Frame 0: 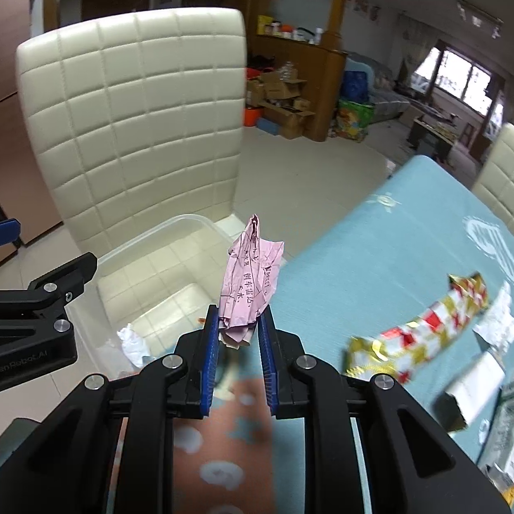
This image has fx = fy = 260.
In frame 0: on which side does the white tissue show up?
left
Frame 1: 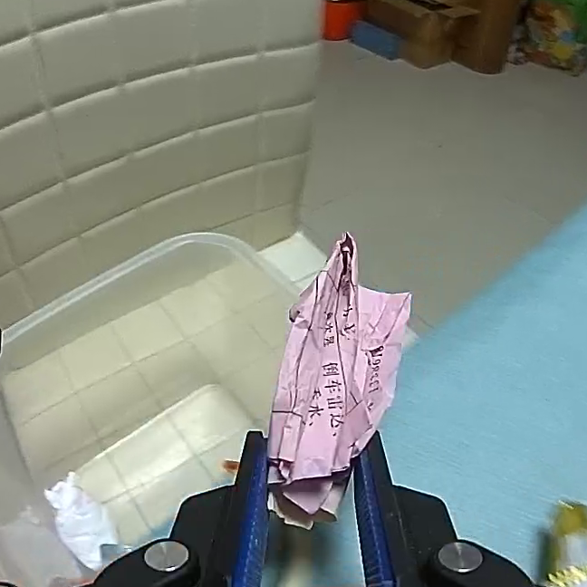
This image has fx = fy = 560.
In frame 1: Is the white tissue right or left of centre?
left
